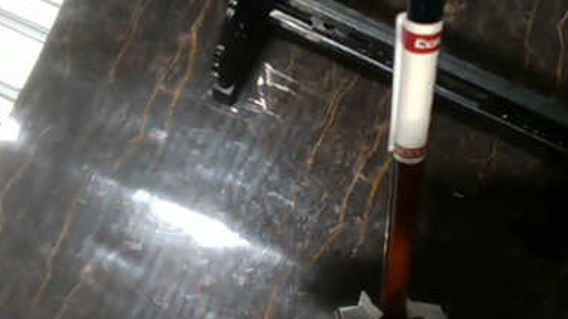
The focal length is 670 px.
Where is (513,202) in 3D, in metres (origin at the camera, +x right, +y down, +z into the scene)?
(0.152, 0.029, 0.448)

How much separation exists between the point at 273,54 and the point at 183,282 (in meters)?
0.165

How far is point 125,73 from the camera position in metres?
0.454

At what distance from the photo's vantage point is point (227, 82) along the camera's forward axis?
0.416 meters

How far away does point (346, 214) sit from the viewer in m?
0.447

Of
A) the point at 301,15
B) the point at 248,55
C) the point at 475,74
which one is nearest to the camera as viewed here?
the point at 475,74

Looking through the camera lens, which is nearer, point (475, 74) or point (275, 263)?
point (475, 74)

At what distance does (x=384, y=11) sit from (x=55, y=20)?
22.3cm

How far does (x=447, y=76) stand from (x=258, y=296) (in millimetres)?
194

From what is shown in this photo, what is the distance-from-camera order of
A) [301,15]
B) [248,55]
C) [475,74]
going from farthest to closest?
[248,55]
[301,15]
[475,74]

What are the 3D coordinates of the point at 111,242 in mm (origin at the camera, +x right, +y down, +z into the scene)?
(-115, 55, 445)

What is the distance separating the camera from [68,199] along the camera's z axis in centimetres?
44.7

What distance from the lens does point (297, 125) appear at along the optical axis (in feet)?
1.480

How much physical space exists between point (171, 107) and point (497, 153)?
0.722ft

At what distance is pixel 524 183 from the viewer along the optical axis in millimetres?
449

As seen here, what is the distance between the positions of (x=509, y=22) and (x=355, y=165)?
14.1 centimetres

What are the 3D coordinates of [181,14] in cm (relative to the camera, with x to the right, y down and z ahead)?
(-6.9, -9.9, 45.6)

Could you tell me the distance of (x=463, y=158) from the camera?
45.0 centimetres

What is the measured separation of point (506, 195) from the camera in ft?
1.470

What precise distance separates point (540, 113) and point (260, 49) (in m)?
0.194

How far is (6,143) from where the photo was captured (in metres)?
0.450

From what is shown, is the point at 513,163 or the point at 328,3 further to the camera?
the point at 513,163

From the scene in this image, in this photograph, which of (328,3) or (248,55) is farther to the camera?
(248,55)
